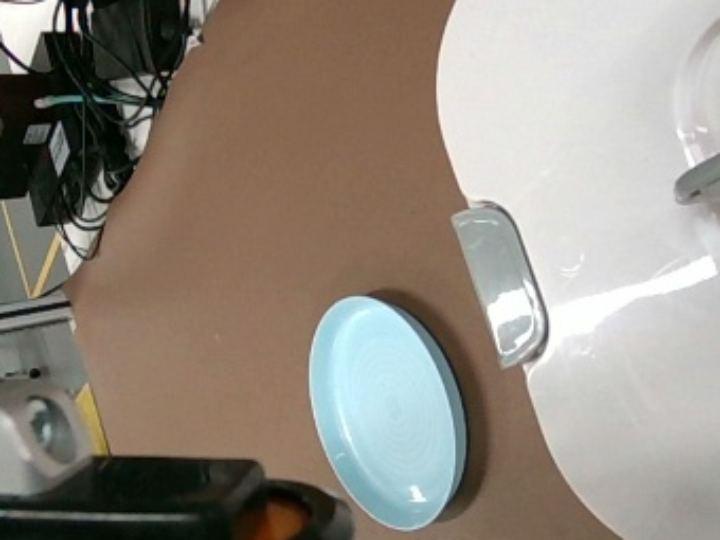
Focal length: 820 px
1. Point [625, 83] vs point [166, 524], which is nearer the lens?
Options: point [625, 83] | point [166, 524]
point [166, 524]
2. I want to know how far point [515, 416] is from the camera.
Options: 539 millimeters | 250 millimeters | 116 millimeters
539 millimeters
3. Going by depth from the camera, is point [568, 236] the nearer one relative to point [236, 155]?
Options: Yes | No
Yes
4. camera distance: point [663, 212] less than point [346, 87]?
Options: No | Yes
Yes
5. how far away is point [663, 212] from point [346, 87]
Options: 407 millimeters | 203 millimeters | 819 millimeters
407 millimeters
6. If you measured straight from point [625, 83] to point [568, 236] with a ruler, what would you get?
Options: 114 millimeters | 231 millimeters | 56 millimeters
56 millimeters
